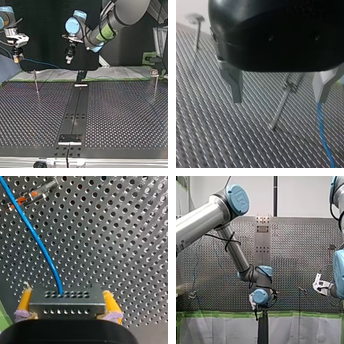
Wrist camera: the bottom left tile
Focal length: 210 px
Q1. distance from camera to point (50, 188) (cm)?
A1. It's roughly 32.8 cm from the lens.

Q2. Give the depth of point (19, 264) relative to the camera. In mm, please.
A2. Around 429 mm.

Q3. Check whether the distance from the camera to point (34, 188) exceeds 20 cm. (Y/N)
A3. Y

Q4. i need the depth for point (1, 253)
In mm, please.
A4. It's roughly 422 mm from the lens.

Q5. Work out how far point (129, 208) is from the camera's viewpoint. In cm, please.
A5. The camera is 36.3 cm from point (129, 208).

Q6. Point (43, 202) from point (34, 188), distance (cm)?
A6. Roughly 2.7 cm in a straight line.

